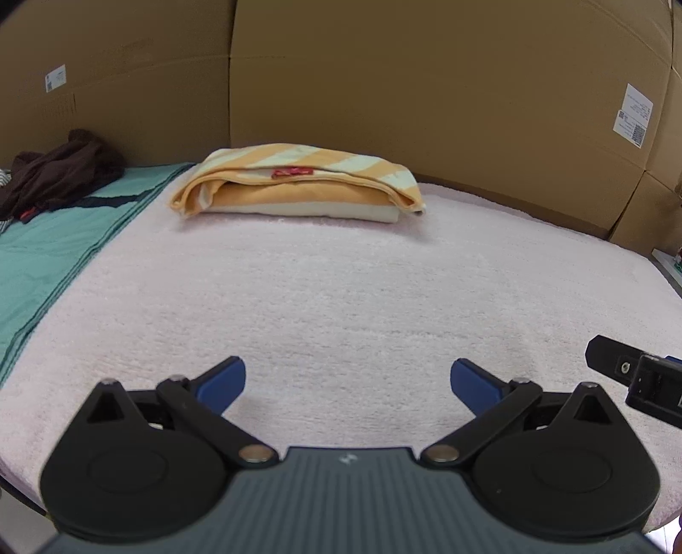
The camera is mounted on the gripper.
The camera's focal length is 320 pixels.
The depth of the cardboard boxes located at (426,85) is 33.4cm.
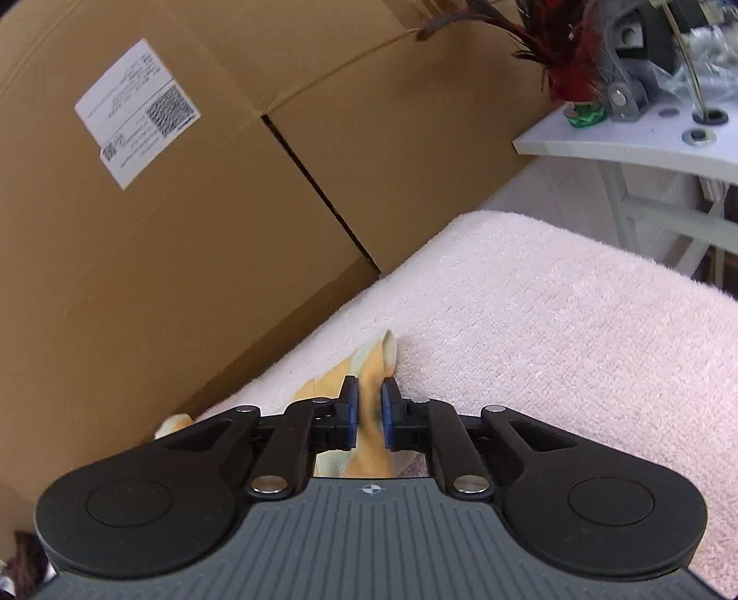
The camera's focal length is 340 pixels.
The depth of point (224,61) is 17.2cm.
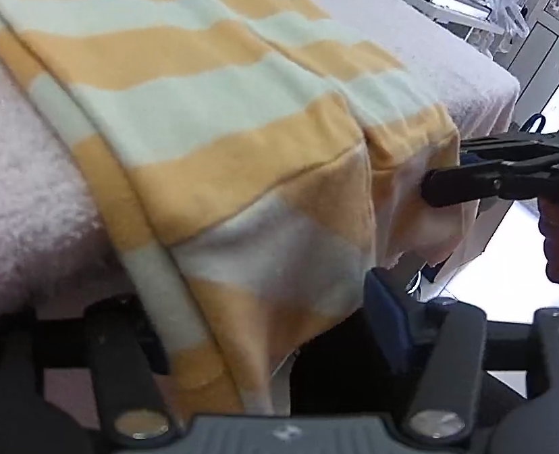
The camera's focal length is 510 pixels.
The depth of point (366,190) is 16.4cm.
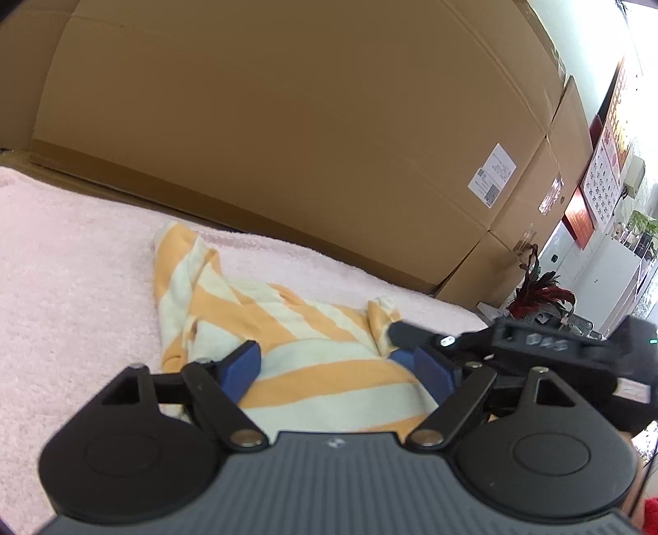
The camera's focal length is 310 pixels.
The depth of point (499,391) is 7.8cm.
